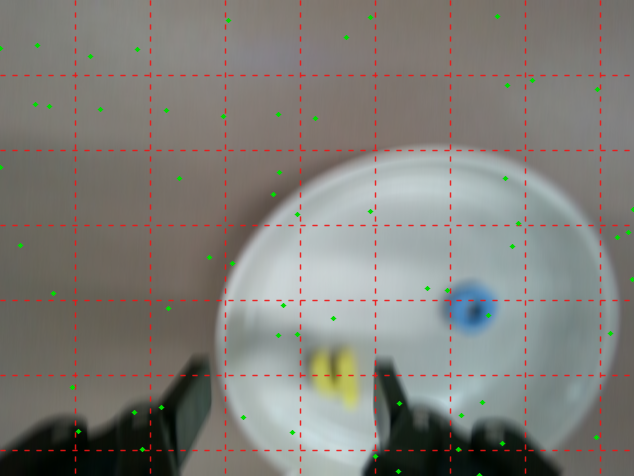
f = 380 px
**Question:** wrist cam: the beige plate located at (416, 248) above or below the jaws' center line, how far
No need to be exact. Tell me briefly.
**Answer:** Moving 5 cm up aligns it.

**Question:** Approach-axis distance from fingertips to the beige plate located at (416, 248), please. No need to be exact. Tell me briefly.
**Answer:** That'd be 4 cm.

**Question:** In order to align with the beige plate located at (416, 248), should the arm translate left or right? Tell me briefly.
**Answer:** Should be right.

